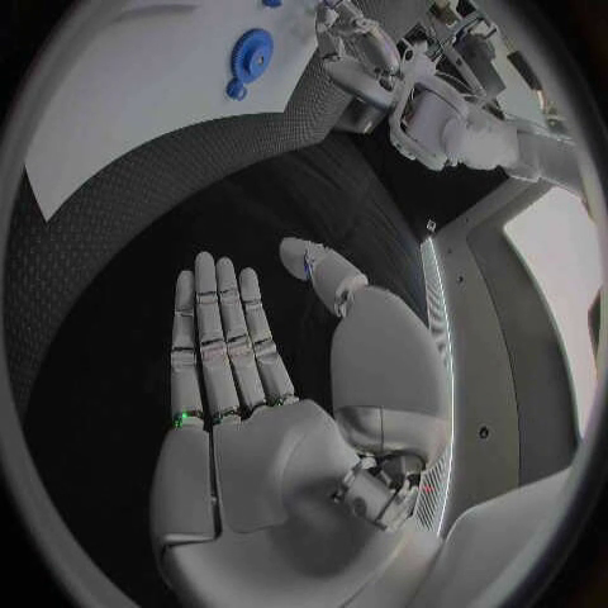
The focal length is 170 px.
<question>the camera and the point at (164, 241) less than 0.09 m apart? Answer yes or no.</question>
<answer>no</answer>
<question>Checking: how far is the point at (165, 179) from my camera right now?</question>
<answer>Its depth is about 0.16 m.</answer>
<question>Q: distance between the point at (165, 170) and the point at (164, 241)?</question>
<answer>The distance is about 0.09 m.</answer>
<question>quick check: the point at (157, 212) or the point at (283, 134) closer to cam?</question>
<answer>Should be the point at (157, 212).</answer>
